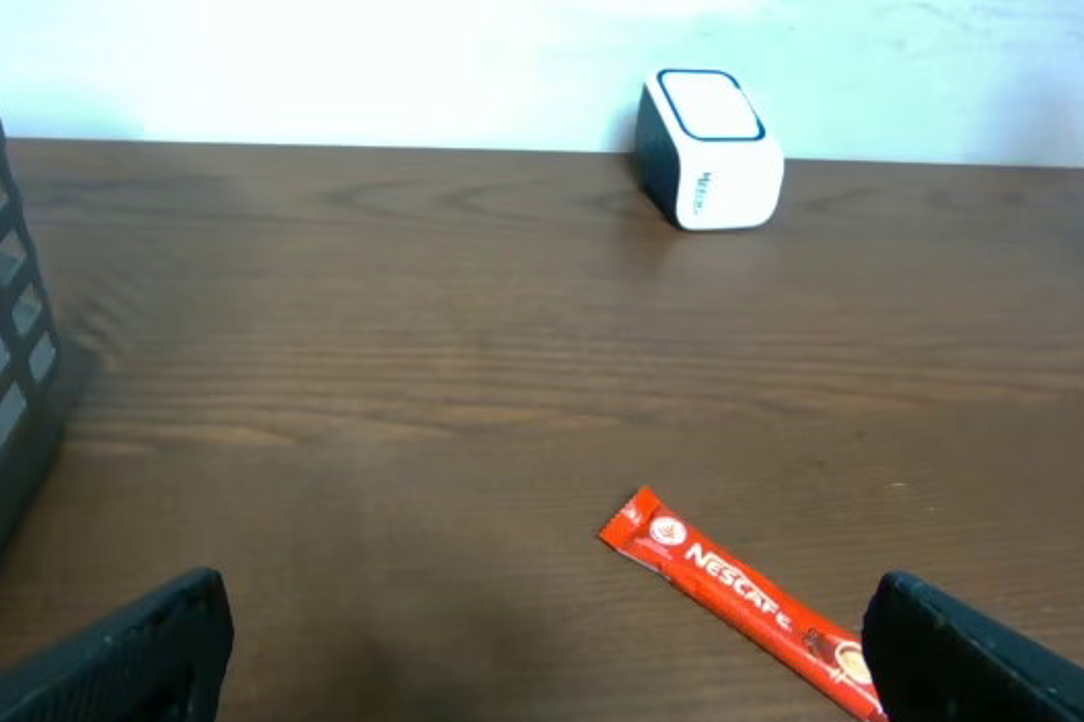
From the camera's point of view, is the long red snack wrapper at column 651, row 535 or the white barcode scanner at column 710, row 157 farther away?
Answer: The white barcode scanner
I'd like to know the width of the white barcode scanner at column 710, row 157. Use inches.
Answer: Approx. 5 inches
